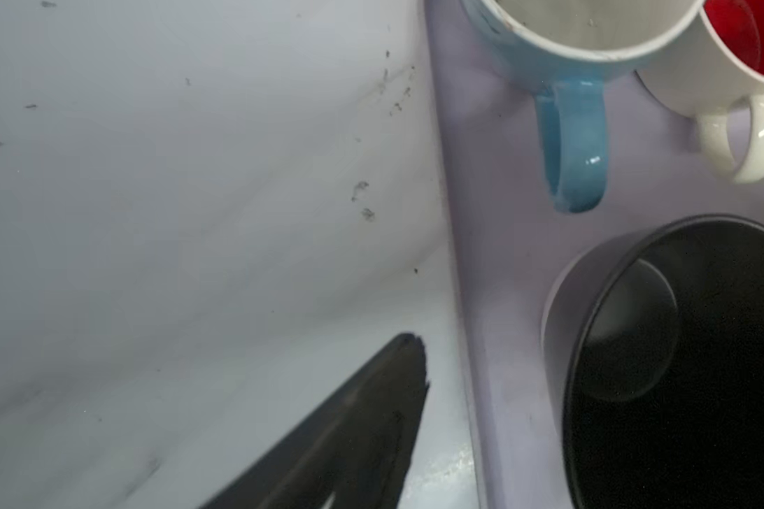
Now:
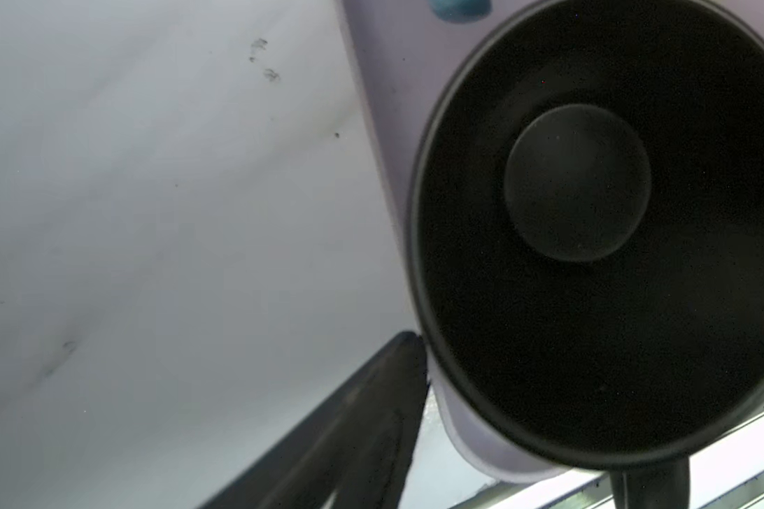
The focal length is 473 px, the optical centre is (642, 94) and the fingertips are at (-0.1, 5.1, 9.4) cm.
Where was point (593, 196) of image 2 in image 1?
[630, 343]
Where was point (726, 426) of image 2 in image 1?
out of view
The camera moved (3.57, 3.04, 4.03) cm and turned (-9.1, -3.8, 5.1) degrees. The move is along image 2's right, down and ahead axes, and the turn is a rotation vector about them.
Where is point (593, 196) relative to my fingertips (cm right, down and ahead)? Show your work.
Same point in image 1: (630, 343)
Lens distortion: small
Without the rotation = (630, 343) rotated by (9.1, 3.8, -5.1) degrees = (679, 253)
Shift in x = 679 - 593 = 86 px
Pixels from centre = 679 - 642 = 37 px
Depth = (focal length * move right - pixels from centre * move ahead) / shift = (473 * 3.57 - 37 * 4.03) / 86 = (1688.61 - 149.11) / 86 = 1539.5 / 86 = 17.9 cm
Right of the camera: about -1.8 cm
Down from the camera: about 3.6 cm
From the fingertips = (right, down, depth) - fingertips = (-1.8, 3.6, 17.9) - (-0.1, 5.1, 9.4) = (-1.7, -1.5, 8.5) cm
Is that point where the fingertips would close? no
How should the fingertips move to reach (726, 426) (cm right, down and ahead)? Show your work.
Same point in image 1: out of view, so can't triangulate
Depth by eye: about 9.2 cm
Right of the camera: about 1.6 cm
Down from the camera: about 6.1 cm
From the fingertips = (right, down, depth) - fingertips = (1.6, 6.1, 9.2) - (-0.1, 5.1, 9.4) = (1.7, 1.0, -0.2) cm
Is that point where the fingertips would close? yes
